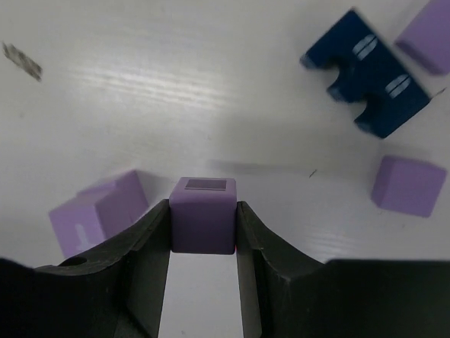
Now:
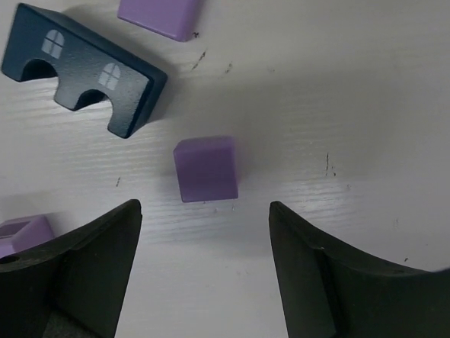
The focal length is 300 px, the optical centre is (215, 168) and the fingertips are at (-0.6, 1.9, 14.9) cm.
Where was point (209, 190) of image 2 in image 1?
[408, 202]
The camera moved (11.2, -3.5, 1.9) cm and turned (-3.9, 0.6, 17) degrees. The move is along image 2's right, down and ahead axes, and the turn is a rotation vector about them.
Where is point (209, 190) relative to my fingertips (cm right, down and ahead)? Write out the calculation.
Same point in image 1: (408, 202)
Lens distortion: small
Without the rotation = (408, 202) rotated by (3.9, -0.6, -17) degrees = (402, 125)
Parallax in x = 402 − 209 = 193 px
Pixels from centre = 402 − 215 = 187 px
Depth = (focal length × move right − pixels from centre × move ahead) / parallax = (300 × 11.2 − 187 × 1.9) / 193 = (3360 − 355.3) / 193 = 3004.7 / 193 = 15.6 cm
Right of the camera = (x − centre x) × depth / focal length = (209 − 215) × 15.6 / 300 = -0.3 cm
Down from the camera = (y − centre y) × depth / focal length = (190 − 168) × 15.6 / 300 = 1.1 cm
Offset = (right, down, depth) − fingertips = (-0.3, 1.1, 15.6) − (-0.6, 1.9, 14.9) = (0.3, -0.8, 0.7) cm
Would the fingertips close on that exact spot? maybe
